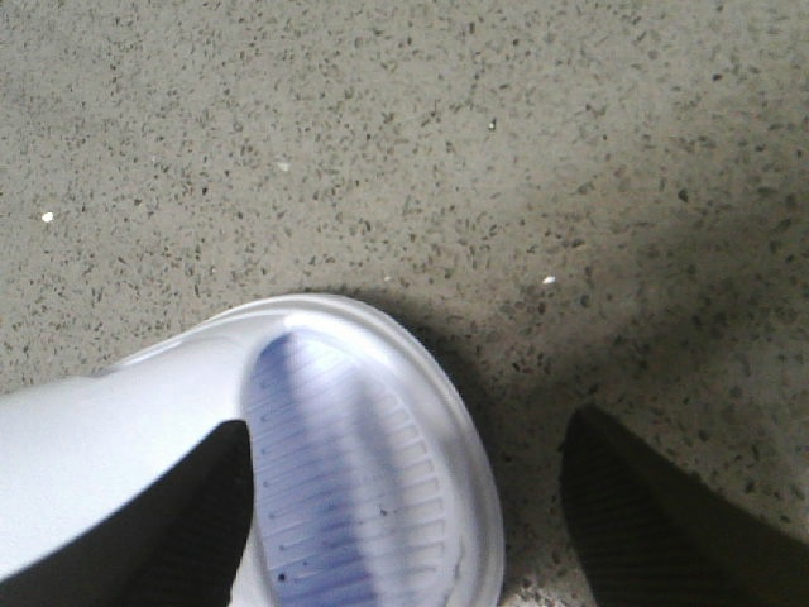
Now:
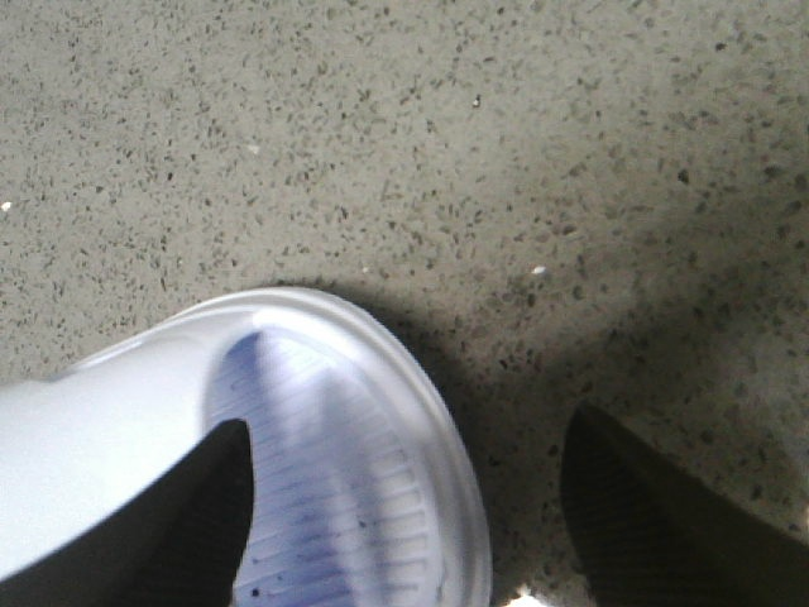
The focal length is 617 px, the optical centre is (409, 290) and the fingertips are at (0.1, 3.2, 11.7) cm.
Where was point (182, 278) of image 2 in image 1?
[215, 285]
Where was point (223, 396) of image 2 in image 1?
[255, 393]
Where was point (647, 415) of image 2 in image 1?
[649, 415]
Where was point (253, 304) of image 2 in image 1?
[284, 308]
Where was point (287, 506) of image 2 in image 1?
[314, 496]
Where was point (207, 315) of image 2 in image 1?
[243, 318]
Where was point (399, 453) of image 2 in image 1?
[419, 445]
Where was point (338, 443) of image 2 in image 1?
[362, 437]
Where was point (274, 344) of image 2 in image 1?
[303, 345]
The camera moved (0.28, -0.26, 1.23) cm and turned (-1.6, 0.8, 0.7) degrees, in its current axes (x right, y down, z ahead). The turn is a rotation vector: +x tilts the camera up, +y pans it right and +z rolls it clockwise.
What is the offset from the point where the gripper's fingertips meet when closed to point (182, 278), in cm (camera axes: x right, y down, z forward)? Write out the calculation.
Same point in image 1: (215, 285)
Lens distortion: small
Corrected for the turn = (215, 285) rotated by (1.6, -0.8, -0.7) degrees = (205, 270)
Disparity in x = 205 - 182 = 23 px
Pixels from centre = 205 - 409 = -204 px
Depth = (focal length × move right - pixels from centre × move ahead) / disparity = (617 × 0.28 - (-204) × 1.23) / 23 = (172.76 - (-250.92)) / 23 = 423.68 / 23 = 18.4 cm
Right of the camera = (x - centre x) × depth / focal length = (182 - 409) × 18.4 / 617 = -6.8 cm
Down from the camera = (y - centre y) × depth / focal length = (278 - 290) × 18.4 / 617 = -0.4 cm
Offset = (right, down, depth) - fingertips = (-6.8, -0.4, 18.4) - (0.1, 3.2, 11.7) = (-6.9, -3.6, 6.7) cm
Between the fingers? no
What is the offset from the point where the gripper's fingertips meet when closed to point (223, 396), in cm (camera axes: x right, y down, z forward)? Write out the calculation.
Same point in image 1: (255, 393)
Lens distortion: small
Corrected for the turn = (255, 393) rotated by (1.6, -0.8, -0.7) degrees = (248, 378)
Disparity in x = 248 - 223 = 25 px
Pixels from centre = 248 - 409 = -161 px
Depth = (focal length × move right - pixels from centre × move ahead) / disparity = (617 × 0.28 - (-161) × 1.23) / 25 = (172.76 - (-198.03)) / 25 = 370.79 / 25 = 14.8 cm
Right of the camera = (x - centre x) × depth / focal length = (223 - 409) × 14.8 / 617 = -4.5 cm
Down from the camera = (y - centre y) × depth / focal length = (396 - 290) × 14.8 / 617 = 2.5 cm
Offset = (right, down, depth) - fingertips = (-4.5, 2.5, 14.8) - (0.1, 3.2, 11.7) = (-4.6, -0.7, 3.1) cm
Between the fingers? no
